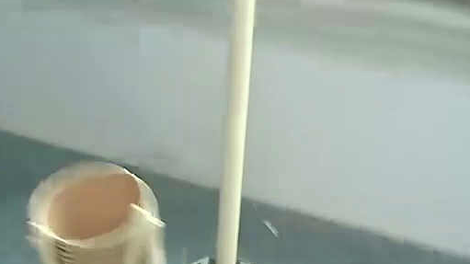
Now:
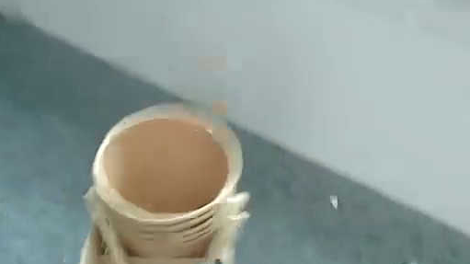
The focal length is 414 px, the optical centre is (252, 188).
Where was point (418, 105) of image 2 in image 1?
[315, 132]
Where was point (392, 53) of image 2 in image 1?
[284, 96]
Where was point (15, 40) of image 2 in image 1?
out of view
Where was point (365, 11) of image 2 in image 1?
[256, 67]
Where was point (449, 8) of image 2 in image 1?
[315, 56]
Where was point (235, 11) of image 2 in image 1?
[156, 82]
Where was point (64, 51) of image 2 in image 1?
[13, 139]
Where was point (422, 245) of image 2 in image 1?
[348, 247]
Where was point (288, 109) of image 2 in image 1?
[216, 154]
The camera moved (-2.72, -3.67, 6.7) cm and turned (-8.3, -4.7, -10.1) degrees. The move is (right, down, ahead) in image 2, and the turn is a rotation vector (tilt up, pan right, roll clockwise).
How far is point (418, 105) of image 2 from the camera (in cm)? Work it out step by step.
Same point in image 1: (315, 132)
Lens distortion: small
Without the rotation = (315, 132) rotated by (8.3, 4.7, 10.1) degrees = (367, 84)
Shift in x = 367 - 418 = -51 px
Pixels from centre = 367 - 252 = 115 px
Depth = (focal length × move right - pixels from centre × move ahead) / shift = (414 × (-2.72) - 115 × 6.7) / (-51) = (-1126.08 - 770.5) / (-51) = -1896.58 / (-51) = 37.2 cm
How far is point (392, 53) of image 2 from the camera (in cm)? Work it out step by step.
Same point in image 1: (284, 96)
Lens distortion: small
Without the rotation = (284, 96) rotated by (8.3, 4.7, 10.1) degrees = (343, 40)
Shift in x = 343 - 392 = -49 px
Pixels from centre = 343 - 252 = 91 px
Depth = (focal length × move right - pixels from centre × move ahead) / shift = (414 × (-2.72) - 91 × 6.7) / (-49) = (-1126.08 - 609.7) / (-49) = -1735.78 / (-49) = 35.4 cm
